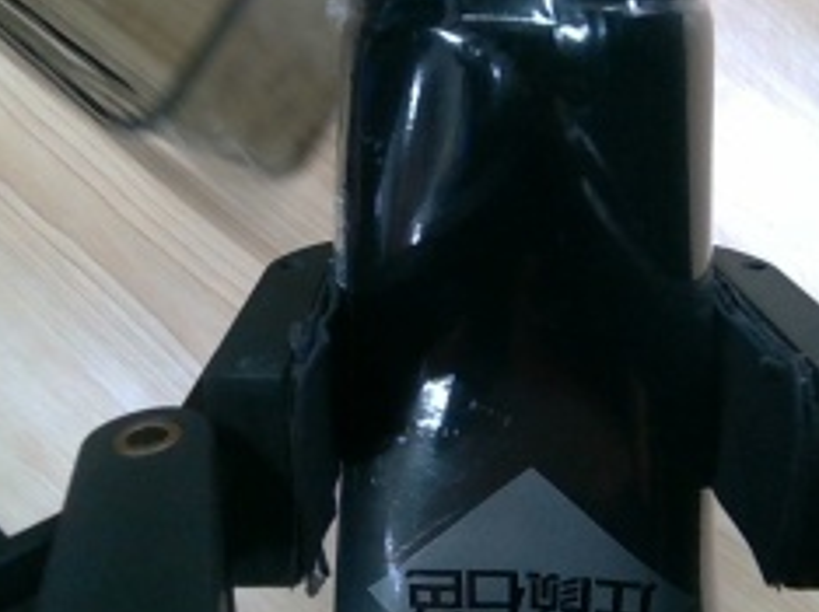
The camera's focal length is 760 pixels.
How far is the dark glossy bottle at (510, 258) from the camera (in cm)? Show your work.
Real size ≈ 4.0 cm
Edges: (341, 258), (705, 258)
Apparent size = 705 - 341 = 364 px
Depth = focal length × real size / apparent size = 760 × 4.0 / 364 = 8.4 cm
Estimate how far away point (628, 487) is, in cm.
7.9
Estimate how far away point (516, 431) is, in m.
0.079
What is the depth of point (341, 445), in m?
0.085
